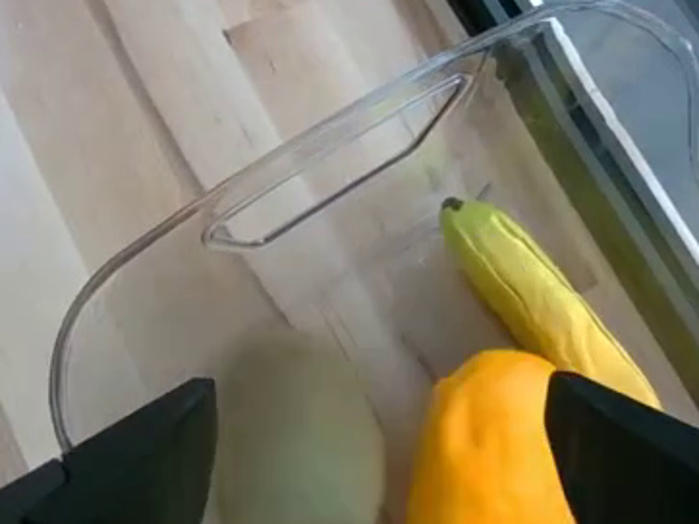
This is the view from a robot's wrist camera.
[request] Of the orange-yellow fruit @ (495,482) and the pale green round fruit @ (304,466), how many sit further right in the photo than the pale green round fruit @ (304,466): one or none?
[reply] one
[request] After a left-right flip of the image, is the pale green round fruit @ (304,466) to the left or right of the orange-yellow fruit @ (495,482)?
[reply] right
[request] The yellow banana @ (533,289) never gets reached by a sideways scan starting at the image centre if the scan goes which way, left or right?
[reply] left
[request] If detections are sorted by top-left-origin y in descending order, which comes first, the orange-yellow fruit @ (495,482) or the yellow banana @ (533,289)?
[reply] the orange-yellow fruit
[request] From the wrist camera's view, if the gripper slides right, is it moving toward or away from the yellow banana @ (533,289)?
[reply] toward
